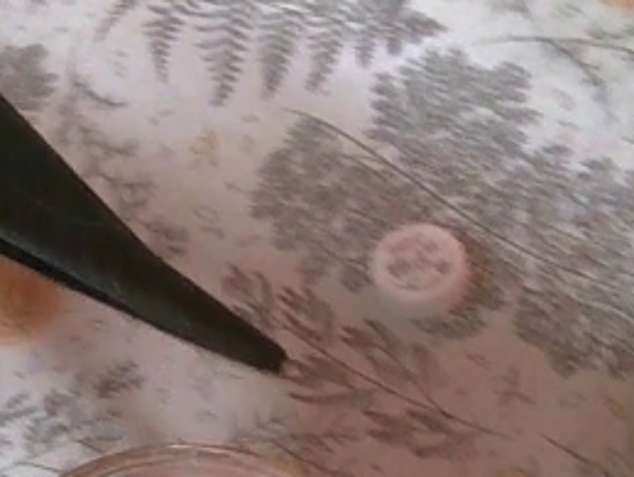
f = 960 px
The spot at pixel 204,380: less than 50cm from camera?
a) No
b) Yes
b
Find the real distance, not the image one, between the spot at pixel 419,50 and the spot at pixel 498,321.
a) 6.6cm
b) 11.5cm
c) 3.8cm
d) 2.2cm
b
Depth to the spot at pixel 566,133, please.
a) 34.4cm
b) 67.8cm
a
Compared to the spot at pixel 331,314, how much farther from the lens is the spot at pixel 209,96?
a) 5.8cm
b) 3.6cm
a
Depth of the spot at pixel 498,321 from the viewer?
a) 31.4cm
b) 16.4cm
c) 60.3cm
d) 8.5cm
a
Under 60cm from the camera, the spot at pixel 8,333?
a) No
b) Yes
b
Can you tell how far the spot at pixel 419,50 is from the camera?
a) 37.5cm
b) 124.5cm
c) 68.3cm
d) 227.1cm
a
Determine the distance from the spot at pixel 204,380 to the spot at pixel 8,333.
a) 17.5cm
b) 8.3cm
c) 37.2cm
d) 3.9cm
b
